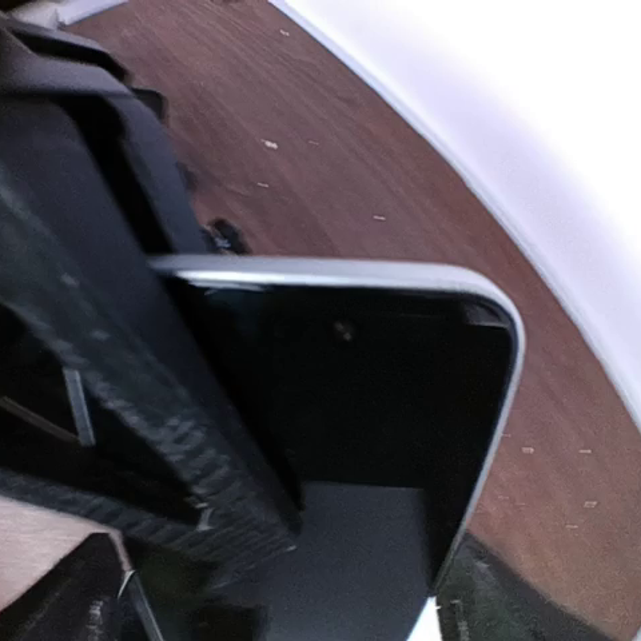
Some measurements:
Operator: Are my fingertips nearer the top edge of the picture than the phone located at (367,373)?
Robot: No.
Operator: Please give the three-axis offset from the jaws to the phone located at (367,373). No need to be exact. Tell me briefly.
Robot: Approximately 1 cm right, 5 cm up and 0 cm back.
